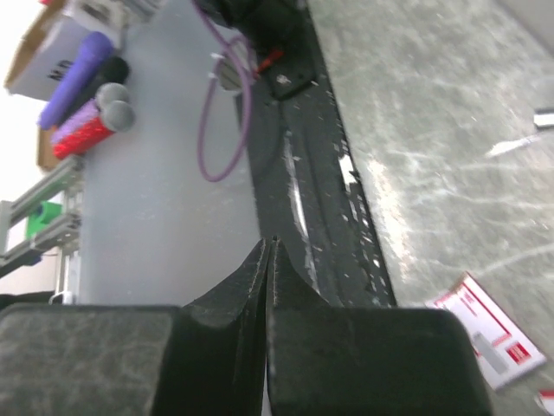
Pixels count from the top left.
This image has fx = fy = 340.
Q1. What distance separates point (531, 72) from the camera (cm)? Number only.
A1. 26.4

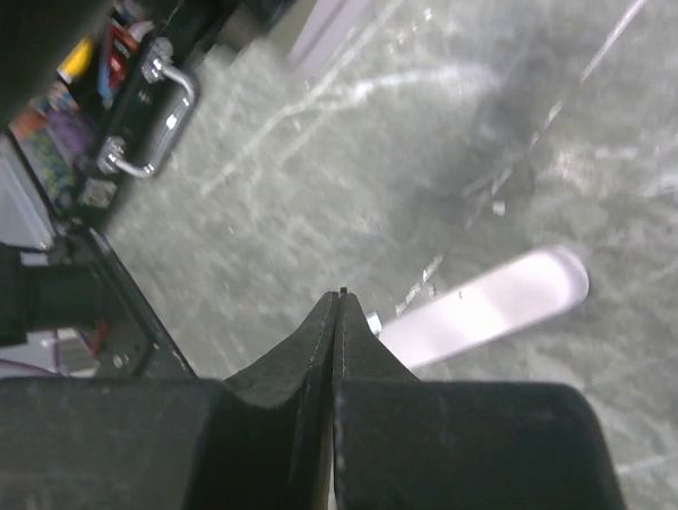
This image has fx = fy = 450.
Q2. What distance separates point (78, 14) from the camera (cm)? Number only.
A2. 10.8

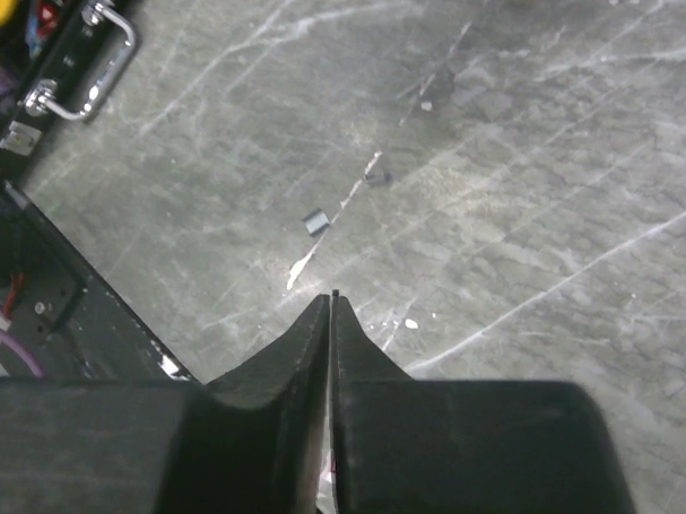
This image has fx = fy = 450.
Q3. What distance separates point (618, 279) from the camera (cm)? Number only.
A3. 24.0

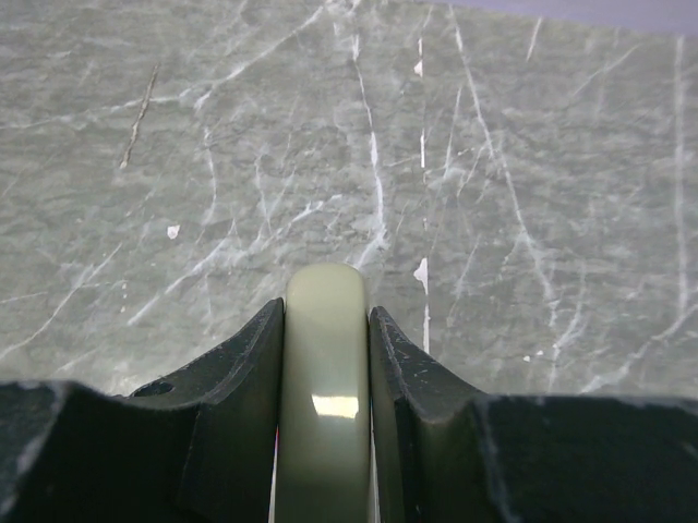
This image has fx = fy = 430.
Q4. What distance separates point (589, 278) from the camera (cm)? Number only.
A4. 31.5

